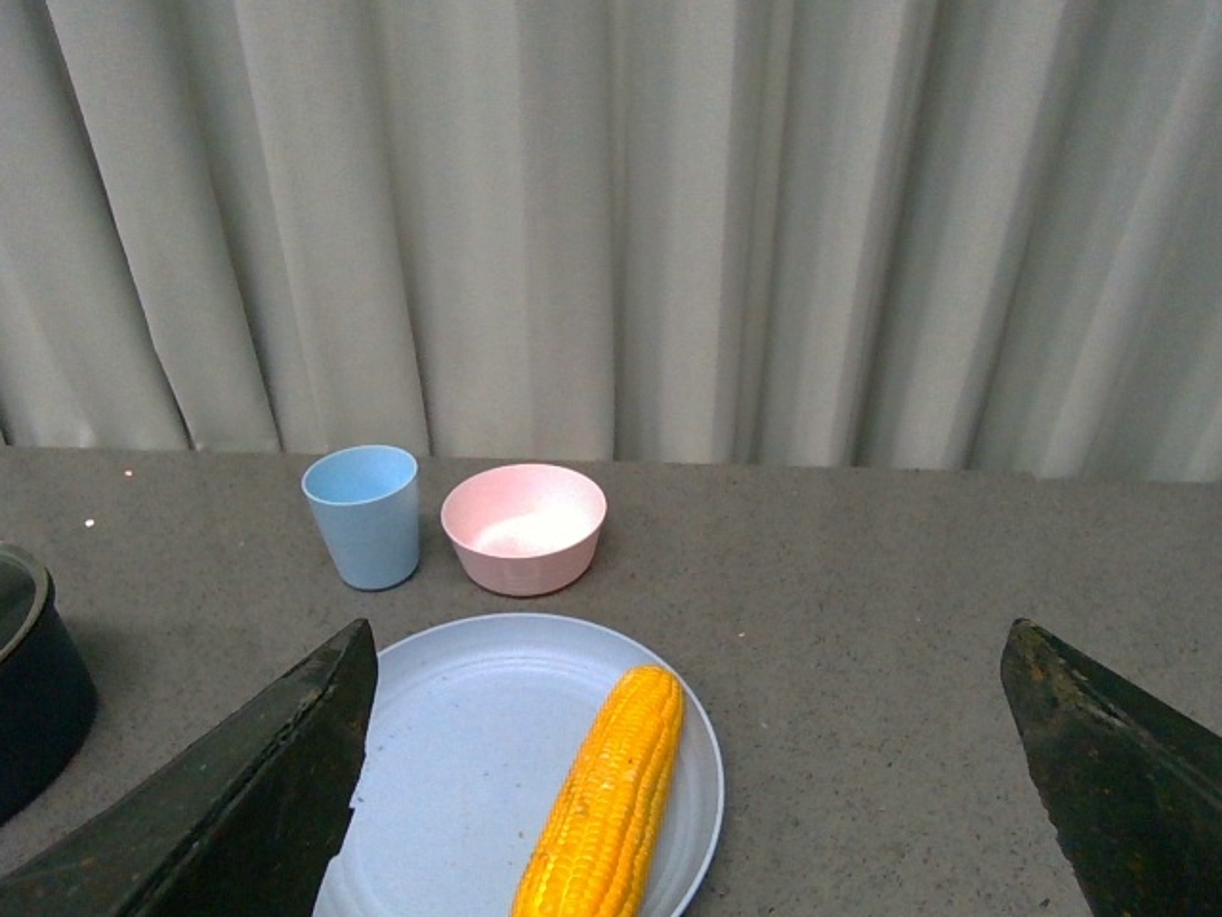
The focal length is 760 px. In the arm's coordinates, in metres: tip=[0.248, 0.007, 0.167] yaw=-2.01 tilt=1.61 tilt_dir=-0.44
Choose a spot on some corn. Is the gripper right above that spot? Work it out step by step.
Corn: pixel (608, 791)
Where the gripper would land: below the image
Offset right in the image ≈ -0.015 m
Offset up in the image ≈ 0.161 m
Image right, in the arm's axes = (cos(yaw), sin(yaw)) = (cos(-2.01), sin(-2.01)) = (-0.425, -0.905)
Image up, in the arm's axes = (-sin(yaw), cos(yaw)) = (0.905, -0.425)
Move = offset right × image right + offset up × image up = -0.015 × (-0.425, -0.905) + 0.161 × (0.905, -0.425) = (0.152, -0.055) m
Goal = tip + move = (0.248, 0.007) + (0.152, -0.055) = (0.400, -0.048) m
Distance to move = √(0.152² + (-0.055)²) = 0.162 m
Lined up (within 0.02 m)? 0.162 ≥ 0.02, so no
